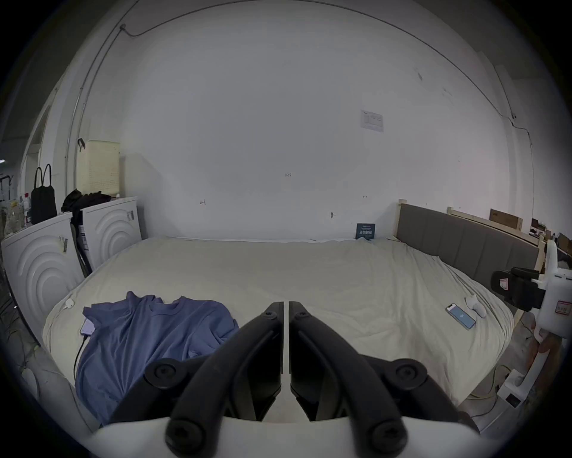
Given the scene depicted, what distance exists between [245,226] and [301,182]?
52.7 centimetres

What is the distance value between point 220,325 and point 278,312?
40.9 centimetres

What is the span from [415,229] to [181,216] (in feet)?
5.83

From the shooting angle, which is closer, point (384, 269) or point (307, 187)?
point (384, 269)

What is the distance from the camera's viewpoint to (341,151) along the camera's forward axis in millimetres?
1136

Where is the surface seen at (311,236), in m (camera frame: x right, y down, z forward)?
(0.194, 0.050, 1.286)

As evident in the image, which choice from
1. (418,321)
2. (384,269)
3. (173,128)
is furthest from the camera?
(173,128)

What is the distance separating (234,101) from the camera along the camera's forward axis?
994 mm

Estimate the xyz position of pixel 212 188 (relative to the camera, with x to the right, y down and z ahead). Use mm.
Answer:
(-547, -306, 1159)

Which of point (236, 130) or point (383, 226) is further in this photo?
point (383, 226)

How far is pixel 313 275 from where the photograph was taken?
71.0 cm

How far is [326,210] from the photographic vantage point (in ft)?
4.08

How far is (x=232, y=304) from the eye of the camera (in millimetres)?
505

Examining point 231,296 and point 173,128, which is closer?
point 231,296

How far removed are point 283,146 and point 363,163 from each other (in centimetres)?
62.5

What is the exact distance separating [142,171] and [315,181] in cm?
148.2

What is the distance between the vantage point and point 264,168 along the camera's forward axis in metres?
1.15

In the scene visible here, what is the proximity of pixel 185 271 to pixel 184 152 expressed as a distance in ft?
3.11

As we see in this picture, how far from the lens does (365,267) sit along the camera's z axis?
770mm

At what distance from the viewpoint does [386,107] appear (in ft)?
3.38

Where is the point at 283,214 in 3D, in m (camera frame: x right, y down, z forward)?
(-0.020, -0.114, 1.234)

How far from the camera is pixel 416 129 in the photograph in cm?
108.0

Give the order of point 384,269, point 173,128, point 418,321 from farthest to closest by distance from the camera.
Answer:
point 173,128, point 384,269, point 418,321
